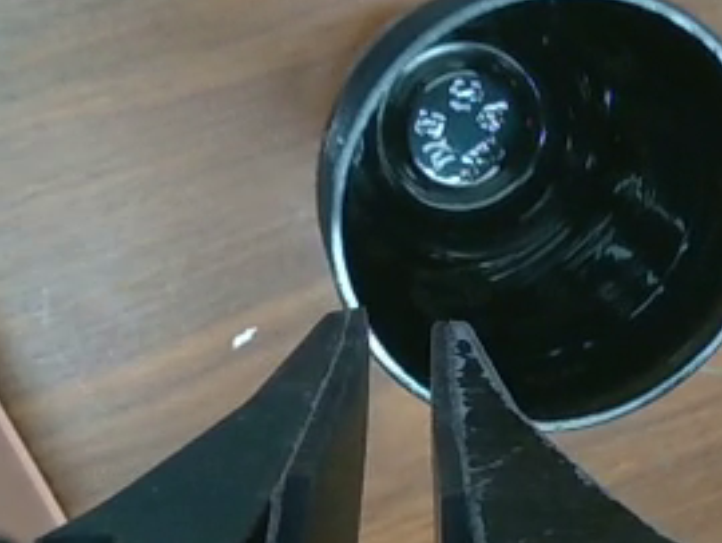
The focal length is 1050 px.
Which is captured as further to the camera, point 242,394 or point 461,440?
point 242,394

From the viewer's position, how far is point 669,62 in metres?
0.208

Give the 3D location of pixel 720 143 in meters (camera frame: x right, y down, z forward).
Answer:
(0.074, -0.026, 0.209)

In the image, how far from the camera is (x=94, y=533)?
7.9 centimetres

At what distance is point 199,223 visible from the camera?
0.310 metres

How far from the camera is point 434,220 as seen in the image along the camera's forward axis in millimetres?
273

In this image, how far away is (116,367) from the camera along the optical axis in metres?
0.322

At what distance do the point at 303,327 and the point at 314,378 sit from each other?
0.207 meters

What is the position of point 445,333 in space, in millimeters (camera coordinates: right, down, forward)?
(11, 8, 133)

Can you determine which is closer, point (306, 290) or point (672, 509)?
point (306, 290)

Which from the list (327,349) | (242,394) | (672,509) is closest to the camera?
(327,349)

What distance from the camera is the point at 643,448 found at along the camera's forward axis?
353 millimetres

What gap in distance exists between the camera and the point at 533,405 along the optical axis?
0.712 feet

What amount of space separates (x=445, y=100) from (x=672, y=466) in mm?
164

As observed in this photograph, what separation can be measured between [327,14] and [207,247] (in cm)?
7.7

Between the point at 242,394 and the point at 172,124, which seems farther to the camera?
the point at 242,394

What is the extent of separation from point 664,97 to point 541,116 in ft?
0.174

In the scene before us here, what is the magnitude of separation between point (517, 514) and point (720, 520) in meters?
0.316

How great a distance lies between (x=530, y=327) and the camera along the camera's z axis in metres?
0.239

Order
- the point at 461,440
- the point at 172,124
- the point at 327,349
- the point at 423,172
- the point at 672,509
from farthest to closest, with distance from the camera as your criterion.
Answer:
1. the point at 672,509
2. the point at 172,124
3. the point at 423,172
4. the point at 327,349
5. the point at 461,440

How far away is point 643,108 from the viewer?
22.9 centimetres

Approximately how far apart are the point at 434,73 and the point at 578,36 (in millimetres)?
48

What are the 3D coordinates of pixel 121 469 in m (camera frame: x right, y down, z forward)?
(-0.072, 0.059, 0.333)
